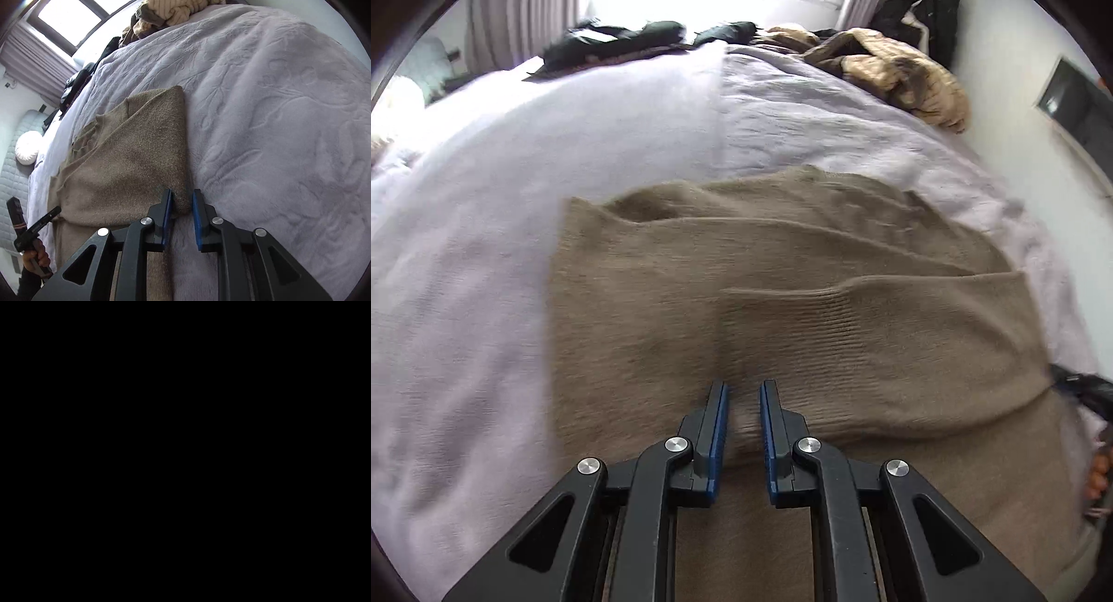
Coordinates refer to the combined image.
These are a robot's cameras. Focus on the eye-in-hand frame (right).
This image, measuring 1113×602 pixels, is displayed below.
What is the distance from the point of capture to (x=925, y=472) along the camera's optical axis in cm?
11.8

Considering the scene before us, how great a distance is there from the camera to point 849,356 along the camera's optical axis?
5.43 inches

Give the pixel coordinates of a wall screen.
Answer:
[1075, 112]

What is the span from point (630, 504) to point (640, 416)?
5.7cm

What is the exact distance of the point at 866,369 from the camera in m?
0.137

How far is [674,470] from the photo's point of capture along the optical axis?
71 mm

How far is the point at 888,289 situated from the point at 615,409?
16.2 cm

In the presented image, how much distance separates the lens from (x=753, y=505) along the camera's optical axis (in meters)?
0.104

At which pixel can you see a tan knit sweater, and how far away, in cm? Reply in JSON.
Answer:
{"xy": [787, 287], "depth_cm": 14.9}

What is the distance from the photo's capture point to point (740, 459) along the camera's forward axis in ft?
0.364

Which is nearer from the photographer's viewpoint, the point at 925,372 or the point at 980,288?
the point at 925,372

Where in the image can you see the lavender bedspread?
[464, 259]

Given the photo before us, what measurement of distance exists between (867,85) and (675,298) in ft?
2.119

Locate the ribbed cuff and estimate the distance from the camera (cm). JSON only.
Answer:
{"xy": [787, 318], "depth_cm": 13.9}

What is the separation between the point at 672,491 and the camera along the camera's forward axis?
0.211ft

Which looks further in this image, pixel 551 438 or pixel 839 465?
pixel 551 438

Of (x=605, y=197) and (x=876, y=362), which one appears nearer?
(x=876, y=362)

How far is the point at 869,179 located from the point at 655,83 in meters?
0.327

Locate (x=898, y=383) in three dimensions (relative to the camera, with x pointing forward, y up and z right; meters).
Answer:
(0.135, -0.036, 0.083)

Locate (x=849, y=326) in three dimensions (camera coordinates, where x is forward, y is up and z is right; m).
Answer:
(0.144, -0.005, 0.055)

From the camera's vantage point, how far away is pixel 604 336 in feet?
0.382
